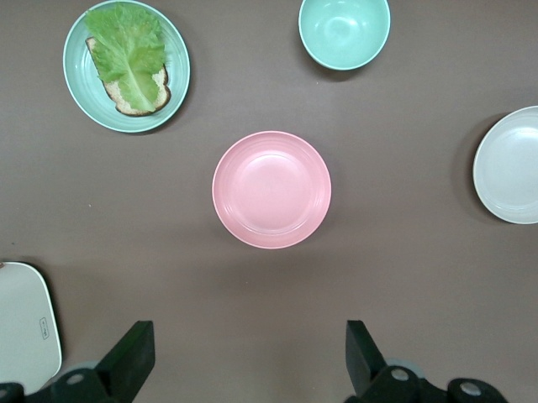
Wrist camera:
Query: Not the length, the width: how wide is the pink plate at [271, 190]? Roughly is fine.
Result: approximately 20 cm
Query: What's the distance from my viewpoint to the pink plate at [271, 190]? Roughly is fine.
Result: approximately 56 cm
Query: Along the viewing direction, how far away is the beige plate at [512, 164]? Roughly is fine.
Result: approximately 54 cm
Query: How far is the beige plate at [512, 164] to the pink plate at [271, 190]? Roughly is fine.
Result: approximately 41 cm
